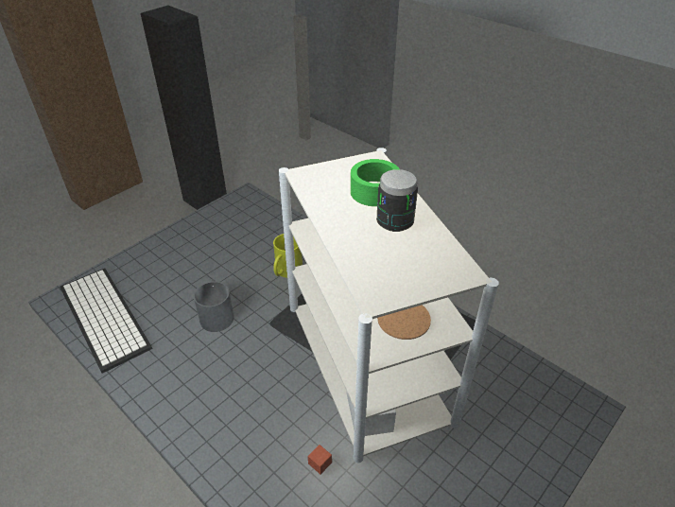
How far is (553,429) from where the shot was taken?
121.7 centimetres

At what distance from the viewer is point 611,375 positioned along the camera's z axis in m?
2.313

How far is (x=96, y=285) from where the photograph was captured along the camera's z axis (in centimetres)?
152.8

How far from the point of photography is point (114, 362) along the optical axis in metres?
1.332

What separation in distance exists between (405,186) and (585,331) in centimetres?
188.5

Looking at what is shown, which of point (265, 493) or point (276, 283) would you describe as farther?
point (276, 283)

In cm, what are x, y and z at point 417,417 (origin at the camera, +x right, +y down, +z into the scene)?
(17.9, 36.8, 123.0)

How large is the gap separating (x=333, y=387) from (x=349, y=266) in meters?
0.442

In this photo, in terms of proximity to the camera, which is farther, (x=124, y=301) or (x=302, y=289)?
(x=124, y=301)

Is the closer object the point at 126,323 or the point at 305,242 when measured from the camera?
the point at 305,242

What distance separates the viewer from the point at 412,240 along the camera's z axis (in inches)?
39.81

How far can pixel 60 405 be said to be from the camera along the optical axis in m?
2.197

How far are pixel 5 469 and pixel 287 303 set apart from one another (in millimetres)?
1364

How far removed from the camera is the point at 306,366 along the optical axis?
1.342 m

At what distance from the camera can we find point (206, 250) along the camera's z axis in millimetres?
1666

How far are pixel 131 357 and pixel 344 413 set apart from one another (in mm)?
550

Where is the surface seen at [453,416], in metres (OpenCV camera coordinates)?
(0.252, 0.356, 1.197)
